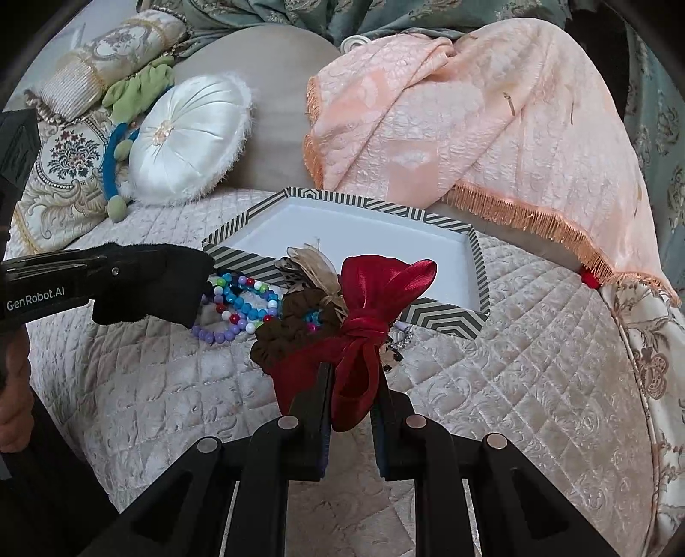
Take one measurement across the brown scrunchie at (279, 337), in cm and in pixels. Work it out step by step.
Physical span ≈ 7.0 cm
Opposite edges: (254, 342), (331, 303)
Span in the image = √((331 − 254)² + (342 − 303)²) = 86 px
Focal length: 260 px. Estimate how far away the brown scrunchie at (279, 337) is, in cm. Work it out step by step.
Depth = focal length × physical span / span in the image = 260 × 7.0 / 86 = 21.2 cm
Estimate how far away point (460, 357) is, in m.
0.226
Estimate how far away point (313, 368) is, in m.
0.127
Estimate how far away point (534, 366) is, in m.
0.220
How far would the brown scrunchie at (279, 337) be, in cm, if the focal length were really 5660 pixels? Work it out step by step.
Depth = focal length × physical span / span in the image = 5660 × 7.0 / 86 = 460.7 cm
